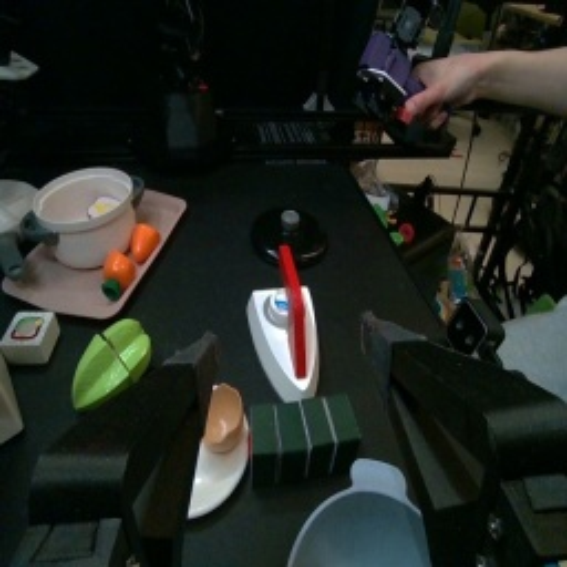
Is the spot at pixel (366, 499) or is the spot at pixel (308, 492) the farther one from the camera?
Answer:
the spot at pixel (308, 492)
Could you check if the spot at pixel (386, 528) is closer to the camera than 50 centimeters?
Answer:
yes
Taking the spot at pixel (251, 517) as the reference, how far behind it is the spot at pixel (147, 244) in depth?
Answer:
18.3 centimeters
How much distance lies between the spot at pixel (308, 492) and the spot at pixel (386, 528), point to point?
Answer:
7.6 centimeters
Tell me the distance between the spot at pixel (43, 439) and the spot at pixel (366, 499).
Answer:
28.2 centimeters
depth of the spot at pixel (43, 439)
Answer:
30.8 centimeters
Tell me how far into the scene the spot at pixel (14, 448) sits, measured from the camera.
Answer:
30.0 centimeters
